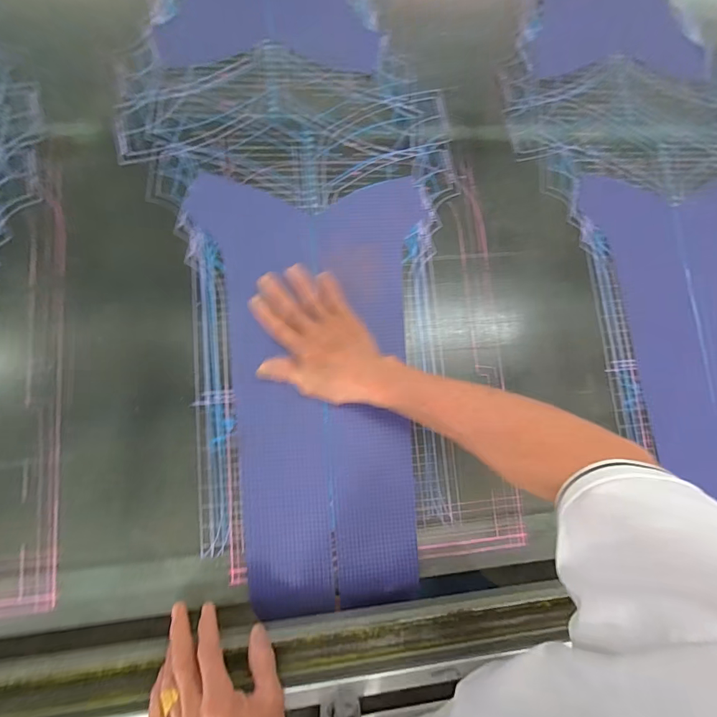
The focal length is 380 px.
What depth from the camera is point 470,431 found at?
34.7cm

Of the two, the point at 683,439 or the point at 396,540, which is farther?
the point at 683,439

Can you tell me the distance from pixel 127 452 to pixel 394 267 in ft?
1.170

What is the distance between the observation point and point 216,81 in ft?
1.517

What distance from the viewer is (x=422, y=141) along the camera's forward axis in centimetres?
48.4

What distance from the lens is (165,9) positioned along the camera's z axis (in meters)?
0.464

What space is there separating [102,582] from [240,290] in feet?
1.065

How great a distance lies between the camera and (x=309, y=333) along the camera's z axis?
41.3 centimetres

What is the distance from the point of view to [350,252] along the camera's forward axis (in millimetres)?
453

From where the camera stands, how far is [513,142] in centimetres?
49.9

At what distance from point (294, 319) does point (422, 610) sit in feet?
1.138

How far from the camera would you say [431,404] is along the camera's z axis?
0.369 metres

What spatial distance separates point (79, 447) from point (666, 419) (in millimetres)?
689

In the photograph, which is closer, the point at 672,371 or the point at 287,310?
the point at 287,310

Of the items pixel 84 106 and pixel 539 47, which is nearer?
pixel 84 106

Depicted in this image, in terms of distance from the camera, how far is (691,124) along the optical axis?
535 millimetres

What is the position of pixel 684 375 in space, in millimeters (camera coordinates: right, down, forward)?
(413, 22, 487)

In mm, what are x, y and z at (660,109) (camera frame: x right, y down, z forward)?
(416, -344, 530)

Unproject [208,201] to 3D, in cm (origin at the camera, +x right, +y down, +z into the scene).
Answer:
(-17.1, -17.9, 43.9)

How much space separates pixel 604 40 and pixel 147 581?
947 mm

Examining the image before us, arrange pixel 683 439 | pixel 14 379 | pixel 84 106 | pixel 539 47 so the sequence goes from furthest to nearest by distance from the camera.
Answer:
1. pixel 539 47
2. pixel 683 439
3. pixel 84 106
4. pixel 14 379

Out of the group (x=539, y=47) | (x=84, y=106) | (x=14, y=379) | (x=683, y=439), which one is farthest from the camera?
(x=539, y=47)

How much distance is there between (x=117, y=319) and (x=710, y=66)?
0.859 meters
